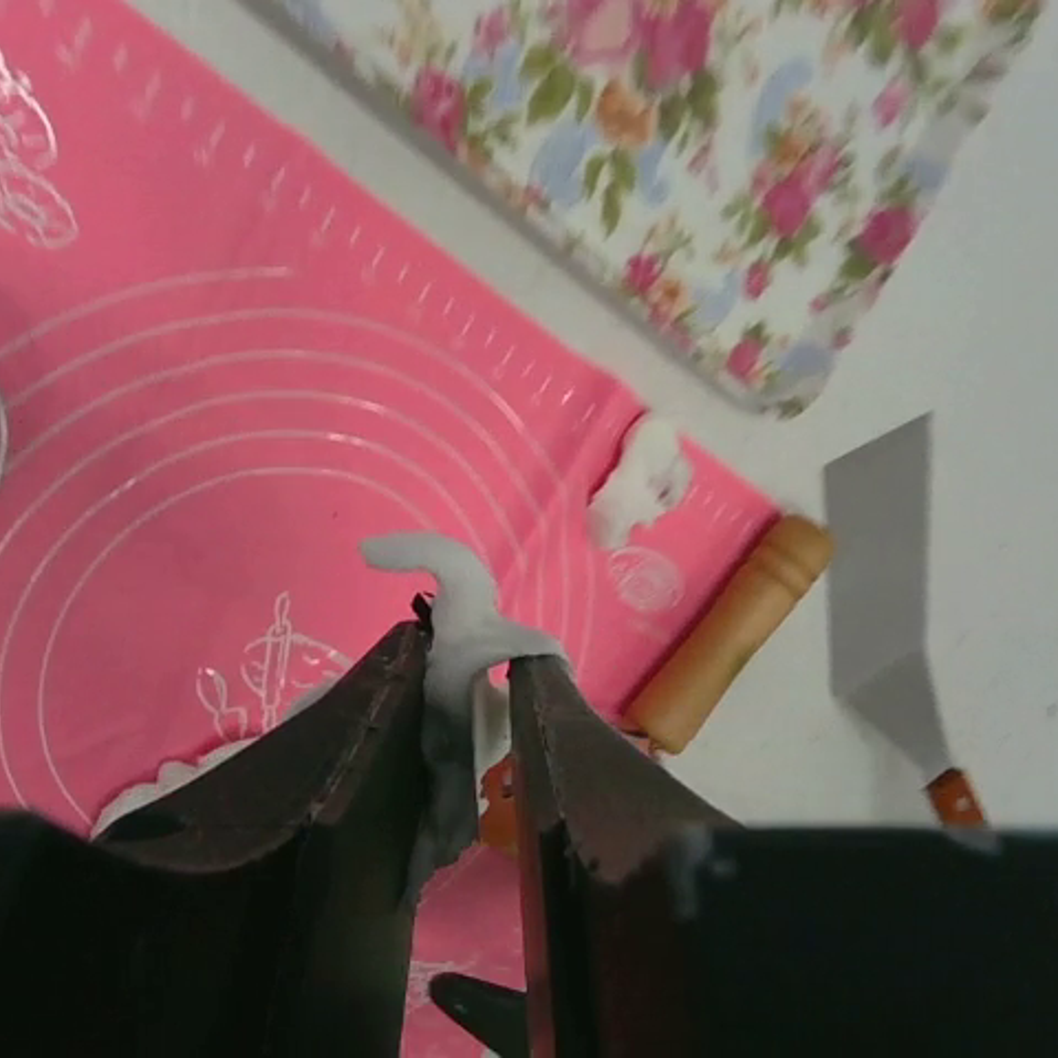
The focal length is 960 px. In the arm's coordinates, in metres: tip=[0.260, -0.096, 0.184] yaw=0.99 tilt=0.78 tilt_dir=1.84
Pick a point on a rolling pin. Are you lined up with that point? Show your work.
Rolling pin: at (776, 574)
Where the gripper would land if lowered vertically: (185, 445)
Offset right in the image ≈ 0.229 m
Offset up in the image ≈ -0.078 m
Image right, in the arm's axes = (cos(yaw), sin(yaw)) = (cos(0.99), sin(0.99)) = (0.549, 0.836)
Image up, in the arm's axes = (-sin(yaw), cos(yaw)) = (-0.836, 0.549)
Move = offset right × image right + offset up × image up = 0.229 × (0.549, 0.836) + (-0.078) × (-0.836, 0.549) = (0.191, 0.149) m
Target = tip + move = (0.260, -0.096) + (0.191, 0.149) = (0.451, 0.053) m
Length of the move = √(0.191² + 0.149²) = 0.242 m
Lined up (within 0.02 m)? 0.242 ≥ 0.02, so no
